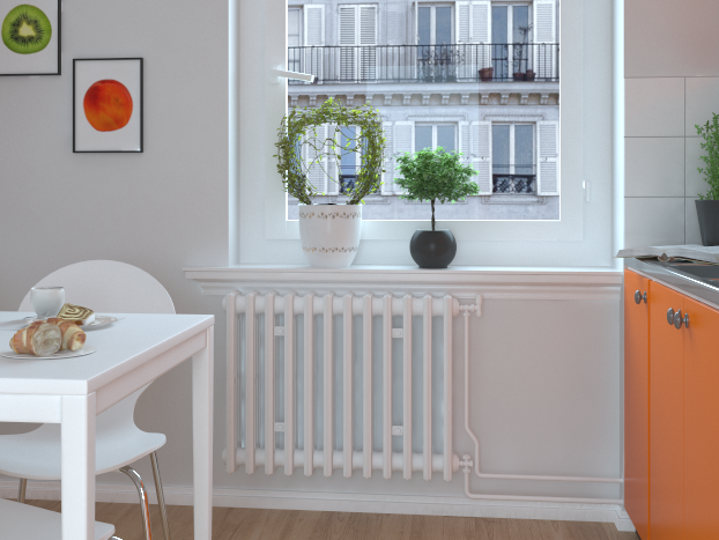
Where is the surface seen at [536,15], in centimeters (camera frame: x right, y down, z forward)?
(60, -87, 346)

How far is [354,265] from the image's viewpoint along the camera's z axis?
3.52 m

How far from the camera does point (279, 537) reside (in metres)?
3.20

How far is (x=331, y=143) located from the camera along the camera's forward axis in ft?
11.7

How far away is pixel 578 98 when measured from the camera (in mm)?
3455

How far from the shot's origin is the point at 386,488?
11.3 ft

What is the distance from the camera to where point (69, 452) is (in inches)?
62.2

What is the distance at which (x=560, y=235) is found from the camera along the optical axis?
11.5 ft

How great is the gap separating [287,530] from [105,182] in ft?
4.25

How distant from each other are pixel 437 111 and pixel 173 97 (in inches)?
35.6

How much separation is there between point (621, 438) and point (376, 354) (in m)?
0.82

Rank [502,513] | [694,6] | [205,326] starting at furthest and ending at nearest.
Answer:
[502,513] → [694,6] → [205,326]

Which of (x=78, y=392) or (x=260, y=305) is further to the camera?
(x=260, y=305)

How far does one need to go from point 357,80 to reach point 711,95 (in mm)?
1156

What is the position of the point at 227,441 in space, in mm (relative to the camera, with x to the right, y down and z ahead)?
(-429, 552, 3358)

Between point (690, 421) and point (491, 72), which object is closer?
point (690, 421)

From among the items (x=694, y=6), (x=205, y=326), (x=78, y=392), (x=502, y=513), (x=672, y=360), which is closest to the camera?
(x=78, y=392)

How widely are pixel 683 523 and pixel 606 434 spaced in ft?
3.07

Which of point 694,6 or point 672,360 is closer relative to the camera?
point 672,360

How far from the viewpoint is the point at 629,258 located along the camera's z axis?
314 centimetres

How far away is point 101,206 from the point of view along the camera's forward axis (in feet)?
11.4

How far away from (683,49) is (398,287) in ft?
3.84

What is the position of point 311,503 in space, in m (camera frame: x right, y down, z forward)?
(-0.16, 0.77, 3.46)
